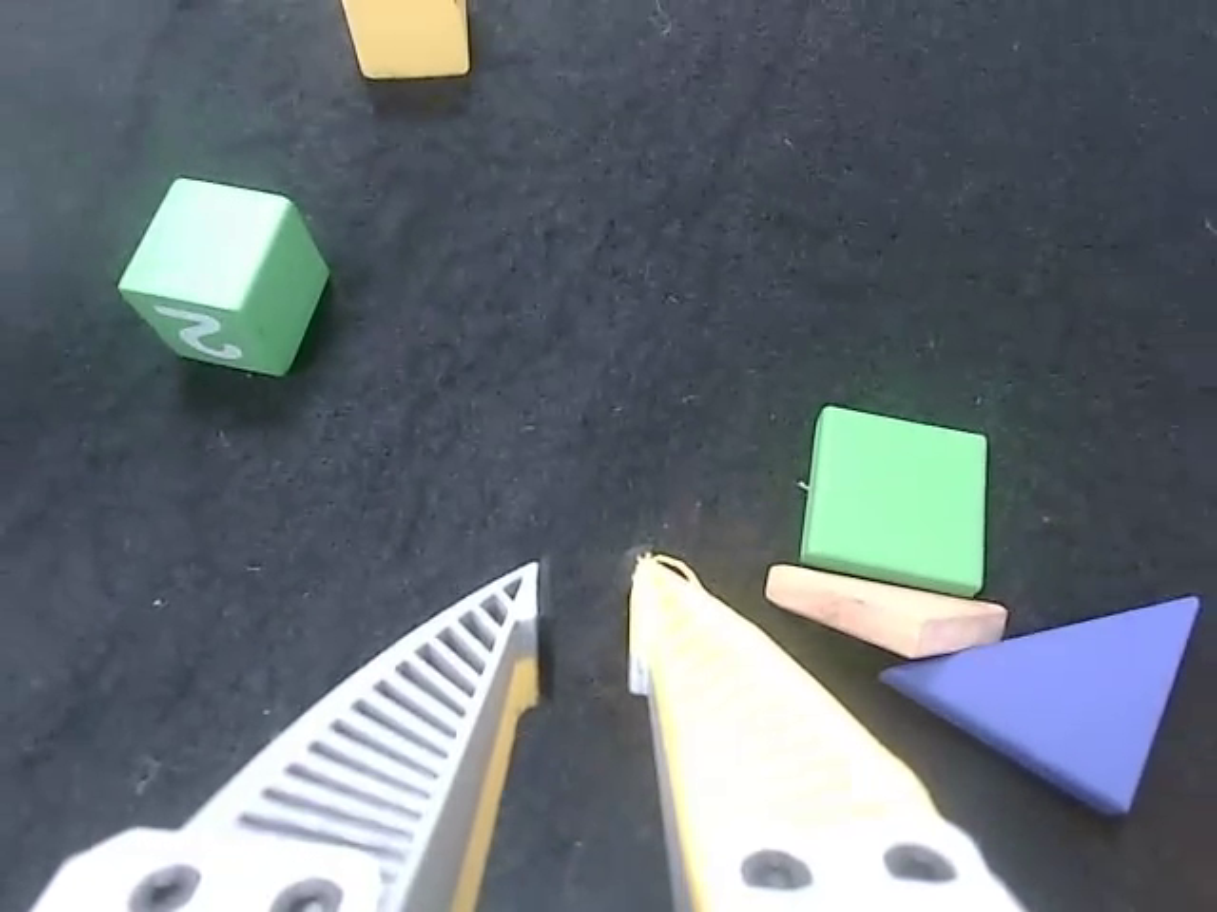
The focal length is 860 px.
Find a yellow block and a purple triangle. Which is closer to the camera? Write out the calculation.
Yellow block: pixel (404, 37), depth ≈ 21.8 cm
Purple triangle: pixel (1069, 696), depth ≈ 15.8 cm
Compare the depths: 15.8 < 21.8
Closer: purple triangle
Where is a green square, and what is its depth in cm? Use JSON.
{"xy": [896, 500], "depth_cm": 17.3}
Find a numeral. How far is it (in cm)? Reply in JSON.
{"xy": [202, 333], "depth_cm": 18.2}
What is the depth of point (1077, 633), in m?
0.163
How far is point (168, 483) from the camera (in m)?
0.184
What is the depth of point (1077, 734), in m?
0.156
